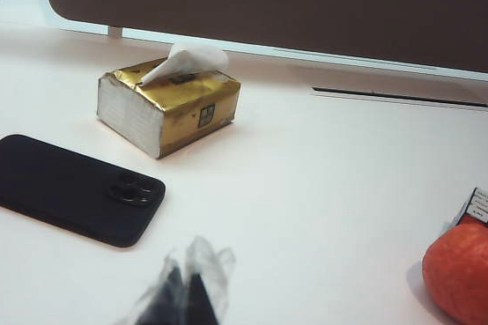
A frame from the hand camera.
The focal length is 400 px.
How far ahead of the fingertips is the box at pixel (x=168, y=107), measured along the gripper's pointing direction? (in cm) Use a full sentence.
In the pointing direction, the distance still to close between the jaws and the box at pixel (x=168, y=107) is 28.3 cm.
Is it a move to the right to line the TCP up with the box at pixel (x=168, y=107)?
no
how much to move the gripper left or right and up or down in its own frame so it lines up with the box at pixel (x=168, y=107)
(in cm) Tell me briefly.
You'd move 4.6 cm to the left and 9.4 cm down.
